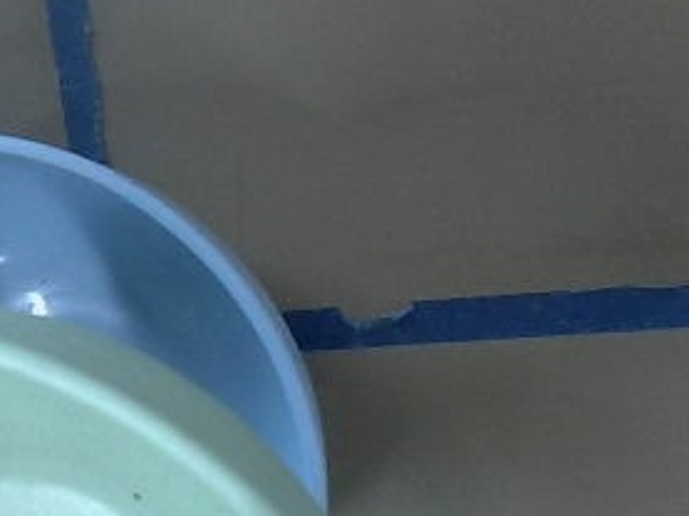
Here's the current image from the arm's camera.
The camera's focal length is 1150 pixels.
<question>Give the depth of the point at (291, 184) relative to the camera. Round it.</question>
<answer>That's 0.25 m.</answer>
<question>So is the point at (221, 380) further from the camera than 0.2 m, would you say? Reply YES or NO.</question>
<answer>YES.</answer>
<question>What distance separates the point at (353, 214) from the camera? Round it.</question>
<answer>Around 0.25 m.</answer>
